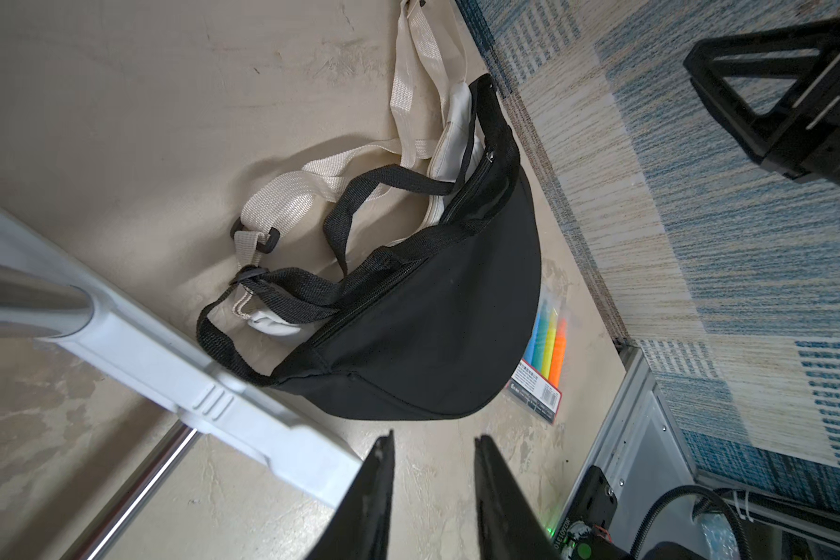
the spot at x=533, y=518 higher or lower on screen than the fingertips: lower
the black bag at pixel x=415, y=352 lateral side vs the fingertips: left
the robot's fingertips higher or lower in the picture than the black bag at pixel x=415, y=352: lower
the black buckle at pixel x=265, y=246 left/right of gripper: left
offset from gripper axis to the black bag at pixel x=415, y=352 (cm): left 1.8 and down 8.2
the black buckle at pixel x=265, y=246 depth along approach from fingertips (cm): 14.3
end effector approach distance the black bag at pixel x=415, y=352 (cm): 14.2
